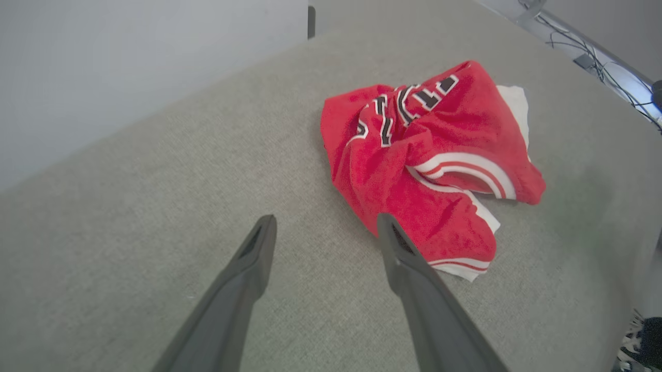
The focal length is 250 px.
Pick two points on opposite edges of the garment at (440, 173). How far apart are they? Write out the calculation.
Actual size ≈ 16.3 cm
Opposite edges: (351, 208), (526, 140)
Size in the image = √((526 - 351)² + (208 - 140)²) = 188 px
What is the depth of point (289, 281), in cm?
19.5
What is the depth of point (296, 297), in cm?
19.0
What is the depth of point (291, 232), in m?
0.21
